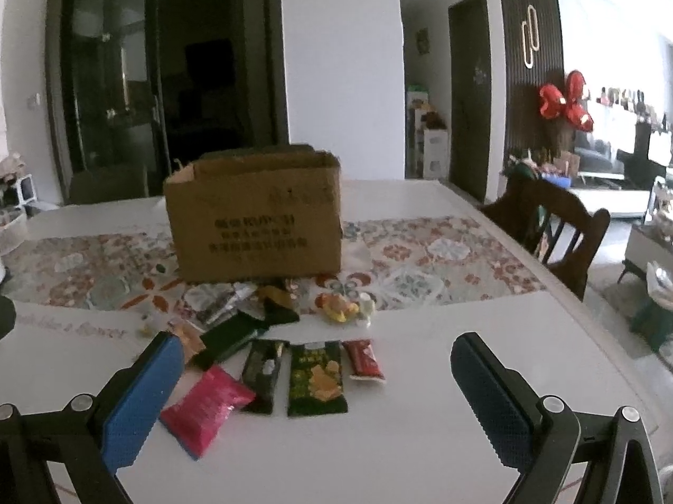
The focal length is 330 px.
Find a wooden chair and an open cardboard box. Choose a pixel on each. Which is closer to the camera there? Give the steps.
Wooden chair: at (556, 227), depth ≈ 61.0 cm
Open cardboard box: at (255, 222), depth ≈ 40.8 cm
Compare the depths: 40.8 < 61.0
Closer: open cardboard box
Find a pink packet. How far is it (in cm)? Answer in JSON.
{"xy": [207, 404], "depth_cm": 23.0}
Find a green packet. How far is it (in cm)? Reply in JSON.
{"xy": [317, 379], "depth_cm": 26.8}
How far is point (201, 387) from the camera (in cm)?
24.4
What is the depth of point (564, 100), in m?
1.979
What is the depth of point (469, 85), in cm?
283.7
